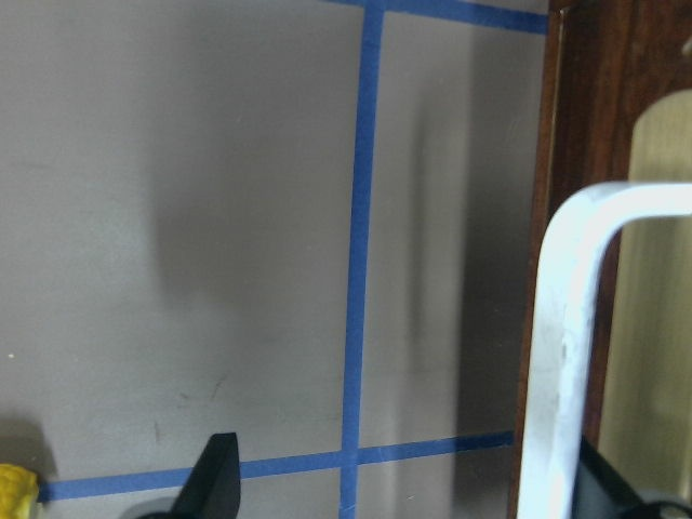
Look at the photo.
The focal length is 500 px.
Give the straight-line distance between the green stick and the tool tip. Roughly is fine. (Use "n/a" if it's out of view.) n/a
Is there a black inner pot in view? No.
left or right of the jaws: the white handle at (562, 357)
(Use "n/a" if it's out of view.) Right.
